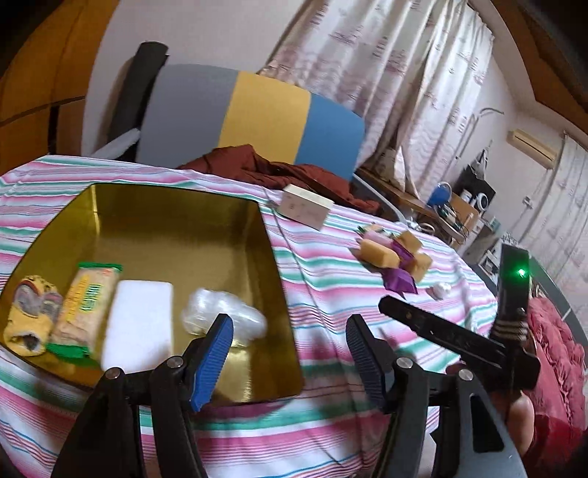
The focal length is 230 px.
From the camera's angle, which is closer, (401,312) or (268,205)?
(401,312)

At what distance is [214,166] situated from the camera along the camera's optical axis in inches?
22.36

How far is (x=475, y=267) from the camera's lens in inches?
84.36

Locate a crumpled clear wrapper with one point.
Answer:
(211, 304)

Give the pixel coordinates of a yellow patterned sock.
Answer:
[31,316]

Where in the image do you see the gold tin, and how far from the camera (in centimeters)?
(176, 228), 29.5 centimeters

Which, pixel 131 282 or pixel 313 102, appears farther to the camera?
pixel 313 102

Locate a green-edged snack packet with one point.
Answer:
(83, 309)

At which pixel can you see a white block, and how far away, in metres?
(142, 324), 0.148 metres

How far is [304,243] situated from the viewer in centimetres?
38.7

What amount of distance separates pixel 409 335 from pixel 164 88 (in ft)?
3.84

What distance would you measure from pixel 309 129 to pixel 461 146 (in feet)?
5.74

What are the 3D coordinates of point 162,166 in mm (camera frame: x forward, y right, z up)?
(829, -559, 401)

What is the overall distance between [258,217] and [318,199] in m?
0.17

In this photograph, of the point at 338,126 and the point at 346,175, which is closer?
the point at 338,126

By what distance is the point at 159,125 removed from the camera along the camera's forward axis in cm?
73.6

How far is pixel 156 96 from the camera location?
665mm

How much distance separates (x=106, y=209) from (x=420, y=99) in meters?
1.69

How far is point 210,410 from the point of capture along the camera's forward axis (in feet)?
0.45

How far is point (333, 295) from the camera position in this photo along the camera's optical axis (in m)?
0.30

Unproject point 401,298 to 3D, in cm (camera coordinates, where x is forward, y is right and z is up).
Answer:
(35.6, 19.8, -7.3)

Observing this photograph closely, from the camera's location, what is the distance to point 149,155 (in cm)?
78.0
